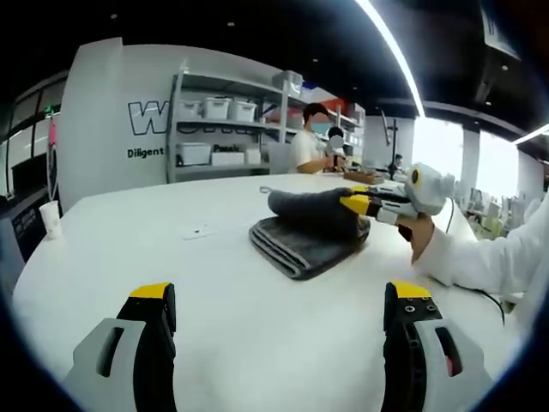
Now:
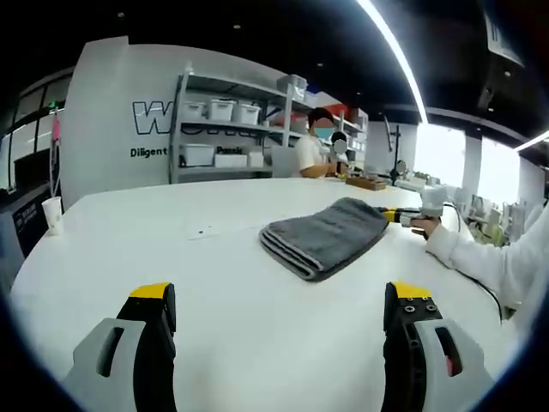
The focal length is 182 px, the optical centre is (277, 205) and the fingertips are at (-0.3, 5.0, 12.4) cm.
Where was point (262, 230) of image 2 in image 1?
[252, 228]
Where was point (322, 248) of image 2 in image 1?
[310, 246]
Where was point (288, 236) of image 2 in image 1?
[277, 233]
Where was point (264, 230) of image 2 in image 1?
[254, 228]
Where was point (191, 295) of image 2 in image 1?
[188, 296]
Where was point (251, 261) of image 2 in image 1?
[241, 260]
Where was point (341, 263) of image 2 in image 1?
[329, 261]
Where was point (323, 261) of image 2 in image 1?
[310, 260]
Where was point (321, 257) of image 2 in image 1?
[308, 255]
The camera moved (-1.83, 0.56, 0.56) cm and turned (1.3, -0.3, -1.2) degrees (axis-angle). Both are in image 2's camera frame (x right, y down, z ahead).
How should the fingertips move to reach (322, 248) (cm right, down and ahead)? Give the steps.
Same point in image 1: (310, 246)
Lens distortion: too large to triangulate
Estimated depth ≈ 29.3 cm
Right of the camera ≈ 7.6 cm
Down from the camera ≈ 7.2 cm
Offset = (right, down, depth) - fingertips = (7.6, 7.2, 29.3) - (-0.3, 5.0, 12.4) = (7.9, 2.2, 16.9) cm
Is that point where the fingertips would close? no
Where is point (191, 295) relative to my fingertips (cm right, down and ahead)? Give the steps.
Same point in image 1: (188, 296)
Lens distortion: too large to triangulate
Estimated depth ≈ 18.4 cm
Right of the camera ≈ -10.5 cm
Down from the camera ≈ 10.9 cm
Offset = (right, down, depth) - fingertips = (-10.5, 10.9, 18.4) - (-0.3, 5.0, 12.4) = (-10.2, 5.9, 6.0) cm
Is that point where the fingertips would close? no
